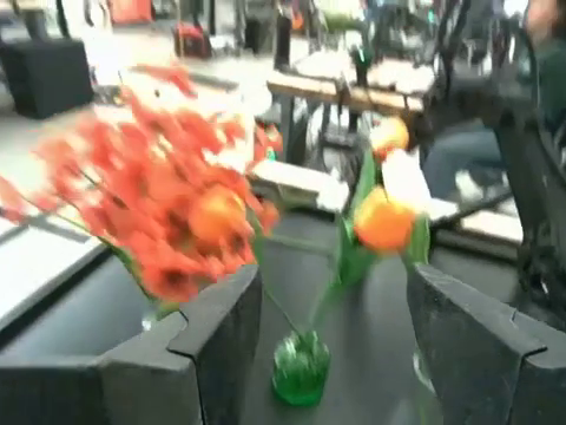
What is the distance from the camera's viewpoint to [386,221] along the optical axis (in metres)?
0.23

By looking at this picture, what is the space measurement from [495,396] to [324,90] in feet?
5.81

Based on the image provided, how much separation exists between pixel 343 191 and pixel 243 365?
79.1 cm

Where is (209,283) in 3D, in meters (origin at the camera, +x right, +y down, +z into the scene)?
(-0.041, 0.040, 0.218)

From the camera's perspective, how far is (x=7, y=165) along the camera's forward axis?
2.58 metres

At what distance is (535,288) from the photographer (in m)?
0.35

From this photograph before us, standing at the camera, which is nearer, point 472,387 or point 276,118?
point 472,387

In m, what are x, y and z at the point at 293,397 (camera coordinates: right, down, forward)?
(0.012, 0.213, 0.438)

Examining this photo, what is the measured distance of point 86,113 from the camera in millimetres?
3442

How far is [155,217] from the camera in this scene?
9.60 inches

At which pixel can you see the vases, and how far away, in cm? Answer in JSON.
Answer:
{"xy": [301, 376], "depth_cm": 43.1}

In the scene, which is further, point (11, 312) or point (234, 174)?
point (11, 312)

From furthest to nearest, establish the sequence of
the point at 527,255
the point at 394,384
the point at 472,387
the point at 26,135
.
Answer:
the point at 26,135
the point at 394,384
the point at 527,255
the point at 472,387

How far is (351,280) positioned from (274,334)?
25.2 cm

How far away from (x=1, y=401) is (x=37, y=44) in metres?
3.82

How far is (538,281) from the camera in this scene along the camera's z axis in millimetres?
349

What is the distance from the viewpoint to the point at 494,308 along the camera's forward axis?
73 mm

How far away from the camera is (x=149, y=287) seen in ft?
0.71
